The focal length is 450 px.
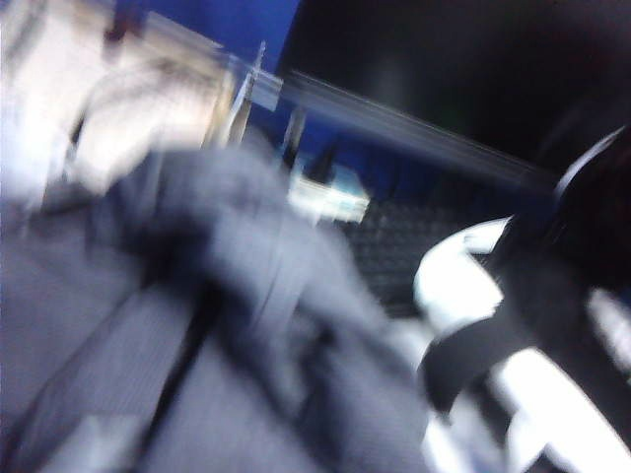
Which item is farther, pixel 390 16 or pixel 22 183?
pixel 390 16

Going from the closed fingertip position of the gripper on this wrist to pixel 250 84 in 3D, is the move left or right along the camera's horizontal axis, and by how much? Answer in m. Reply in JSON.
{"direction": "left", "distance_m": 0.051}

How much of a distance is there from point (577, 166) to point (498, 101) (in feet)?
0.464

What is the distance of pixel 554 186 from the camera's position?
0.534 m

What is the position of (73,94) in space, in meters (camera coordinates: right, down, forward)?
(-0.196, -0.113, 0.353)

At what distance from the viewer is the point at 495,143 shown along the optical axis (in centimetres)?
49.1

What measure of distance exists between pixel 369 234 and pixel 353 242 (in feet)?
0.111

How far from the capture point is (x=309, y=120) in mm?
561

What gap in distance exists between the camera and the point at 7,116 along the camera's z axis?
0.295 metres

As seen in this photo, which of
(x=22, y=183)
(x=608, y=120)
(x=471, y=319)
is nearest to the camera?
(x=22, y=183)

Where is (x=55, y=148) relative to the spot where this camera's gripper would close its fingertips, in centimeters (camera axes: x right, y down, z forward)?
(-18.3, -10.2, 22.8)

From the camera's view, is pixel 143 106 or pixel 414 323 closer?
pixel 143 106

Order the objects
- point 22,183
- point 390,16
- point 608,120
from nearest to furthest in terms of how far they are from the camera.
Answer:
point 22,183 → point 390,16 → point 608,120

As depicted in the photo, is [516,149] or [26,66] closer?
[26,66]

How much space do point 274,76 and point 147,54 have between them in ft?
0.344

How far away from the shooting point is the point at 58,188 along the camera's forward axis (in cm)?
30.6

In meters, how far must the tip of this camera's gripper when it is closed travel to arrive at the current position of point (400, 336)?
0.323

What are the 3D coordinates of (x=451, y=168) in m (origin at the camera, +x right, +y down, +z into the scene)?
(0.171, -0.092, 0.601)

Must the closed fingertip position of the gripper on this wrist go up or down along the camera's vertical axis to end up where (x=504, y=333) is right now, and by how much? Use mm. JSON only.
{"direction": "down", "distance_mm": 30}

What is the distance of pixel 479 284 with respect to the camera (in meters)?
0.361

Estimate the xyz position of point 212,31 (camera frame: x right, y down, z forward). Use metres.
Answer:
(-0.129, -0.240, 0.523)

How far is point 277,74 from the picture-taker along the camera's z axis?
1.320 ft

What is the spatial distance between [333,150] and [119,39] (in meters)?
0.257

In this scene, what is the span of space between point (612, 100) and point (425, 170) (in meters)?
0.230

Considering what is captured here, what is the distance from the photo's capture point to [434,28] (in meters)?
0.411

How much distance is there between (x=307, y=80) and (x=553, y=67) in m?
0.248

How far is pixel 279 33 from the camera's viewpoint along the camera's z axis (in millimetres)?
533
